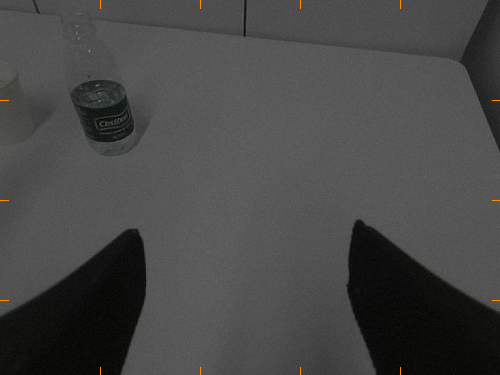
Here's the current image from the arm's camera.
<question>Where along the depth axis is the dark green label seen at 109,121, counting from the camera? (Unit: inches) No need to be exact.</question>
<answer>18 in</answer>
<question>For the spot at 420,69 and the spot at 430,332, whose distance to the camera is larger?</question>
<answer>the spot at 420,69</answer>
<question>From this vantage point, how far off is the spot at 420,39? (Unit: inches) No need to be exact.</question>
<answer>27 in</answer>
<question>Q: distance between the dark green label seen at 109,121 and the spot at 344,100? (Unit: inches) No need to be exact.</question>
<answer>14 in</answer>
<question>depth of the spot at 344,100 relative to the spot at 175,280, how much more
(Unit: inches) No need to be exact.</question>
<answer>8 in</answer>
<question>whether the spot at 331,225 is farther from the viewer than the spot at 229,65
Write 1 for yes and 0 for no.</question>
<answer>0</answer>
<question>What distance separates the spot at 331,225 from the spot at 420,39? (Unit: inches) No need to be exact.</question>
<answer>17 in</answer>
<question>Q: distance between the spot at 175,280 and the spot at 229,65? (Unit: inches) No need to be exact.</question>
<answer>16 in</answer>
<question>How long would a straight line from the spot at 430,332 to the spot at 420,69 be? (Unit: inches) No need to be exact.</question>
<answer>27 in</answer>
